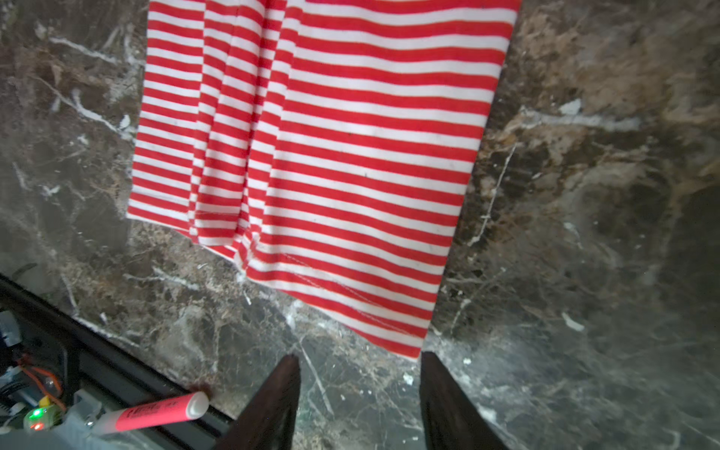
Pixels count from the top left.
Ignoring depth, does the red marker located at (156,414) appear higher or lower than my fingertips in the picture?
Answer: The red marker located at (156,414) is lower in the picture.
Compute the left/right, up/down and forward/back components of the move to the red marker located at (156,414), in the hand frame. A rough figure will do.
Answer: 15 cm to the left, 12 cm down and 5 cm forward, relative to the hand.
